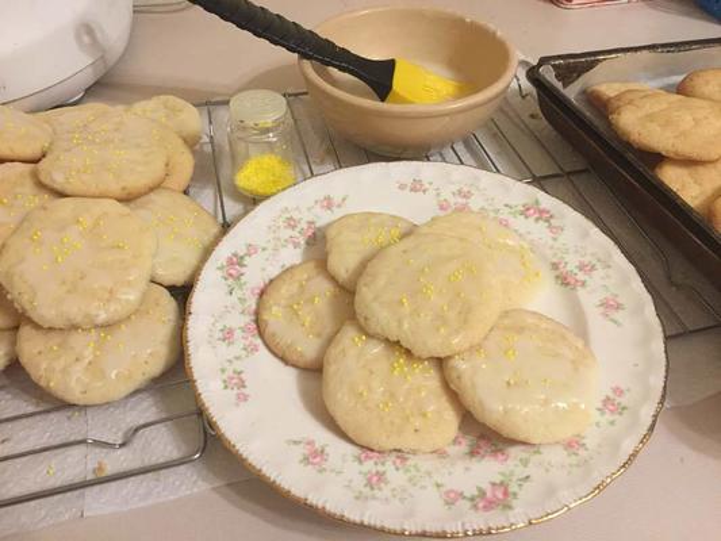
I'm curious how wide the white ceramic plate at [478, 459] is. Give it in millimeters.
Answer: 254
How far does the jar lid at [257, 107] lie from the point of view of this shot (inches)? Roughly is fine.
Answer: 25
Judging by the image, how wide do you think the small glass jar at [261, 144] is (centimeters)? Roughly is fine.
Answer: 4
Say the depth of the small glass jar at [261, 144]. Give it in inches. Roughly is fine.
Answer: 26
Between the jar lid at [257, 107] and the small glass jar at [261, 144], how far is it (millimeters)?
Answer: 24
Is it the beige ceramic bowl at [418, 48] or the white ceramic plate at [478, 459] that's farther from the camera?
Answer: beige ceramic bowl
